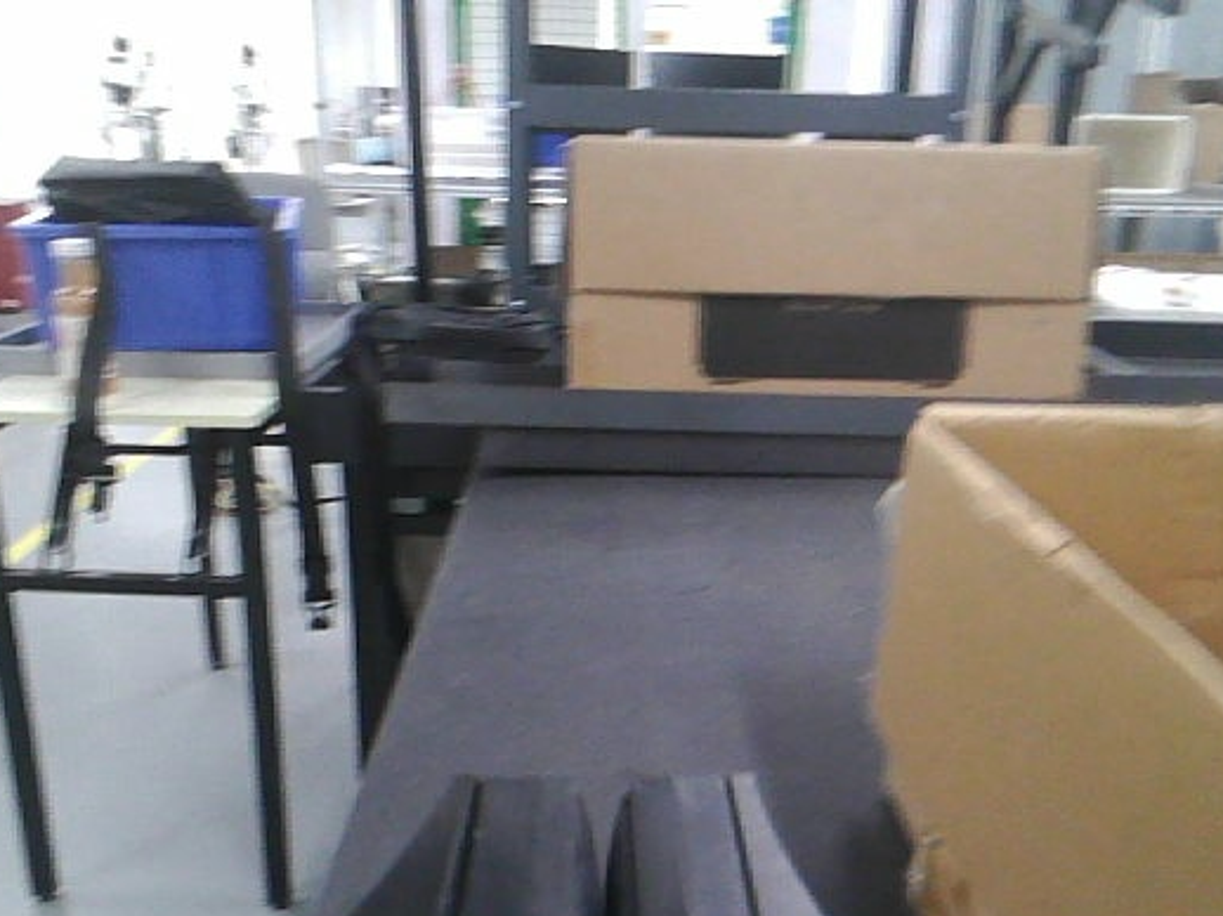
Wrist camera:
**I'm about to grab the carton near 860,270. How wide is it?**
Roughly 0.23 meters

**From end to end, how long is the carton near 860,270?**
Roughly 0.49 meters

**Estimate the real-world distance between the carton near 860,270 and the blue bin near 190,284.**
Roughly 0.95 meters

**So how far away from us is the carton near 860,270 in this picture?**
Roughly 1.07 meters

